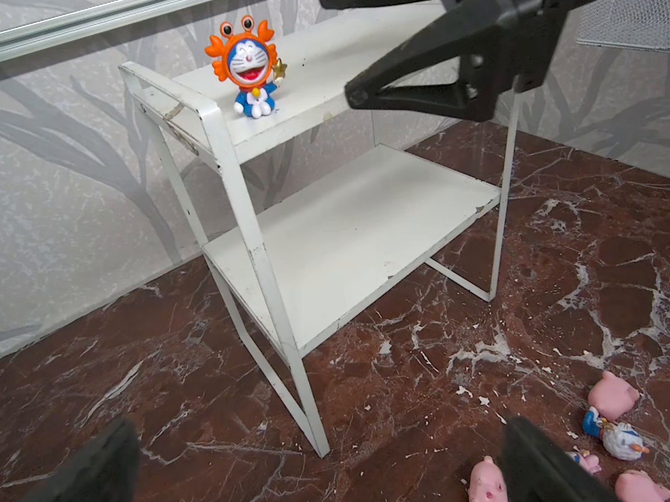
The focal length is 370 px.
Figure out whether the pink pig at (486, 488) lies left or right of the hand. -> right
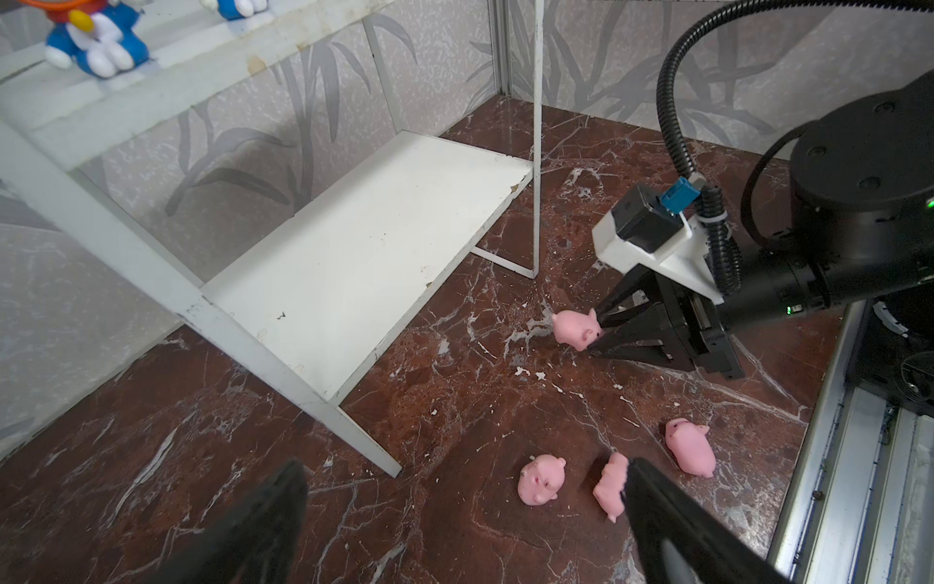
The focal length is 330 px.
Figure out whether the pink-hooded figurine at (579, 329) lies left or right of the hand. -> right
